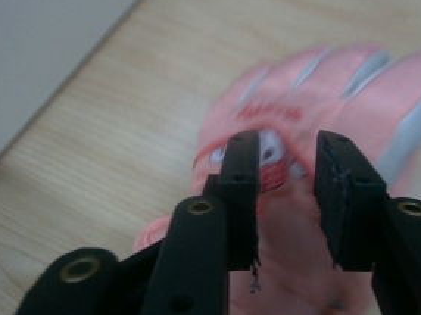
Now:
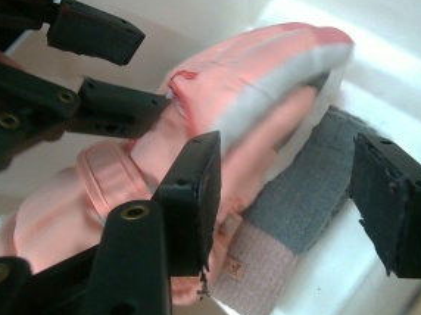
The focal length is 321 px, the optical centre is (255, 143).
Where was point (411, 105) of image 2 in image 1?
out of view
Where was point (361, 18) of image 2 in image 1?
out of view
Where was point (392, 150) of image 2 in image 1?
on the gripper
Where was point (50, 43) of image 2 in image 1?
moved
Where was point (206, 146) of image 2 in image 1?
on the gripper
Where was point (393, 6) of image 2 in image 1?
out of view
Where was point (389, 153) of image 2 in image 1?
on the gripper
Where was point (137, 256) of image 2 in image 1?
on the gripper
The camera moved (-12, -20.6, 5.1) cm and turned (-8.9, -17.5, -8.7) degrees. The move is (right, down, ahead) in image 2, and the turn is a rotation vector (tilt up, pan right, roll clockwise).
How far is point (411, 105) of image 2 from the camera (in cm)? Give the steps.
Match in image 1: out of view, so can't triangulate
Estimated depth ≈ 23.8 cm
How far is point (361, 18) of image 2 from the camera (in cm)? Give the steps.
Match in image 1: out of view, so can't triangulate
Estimated depth ≈ 25.4 cm
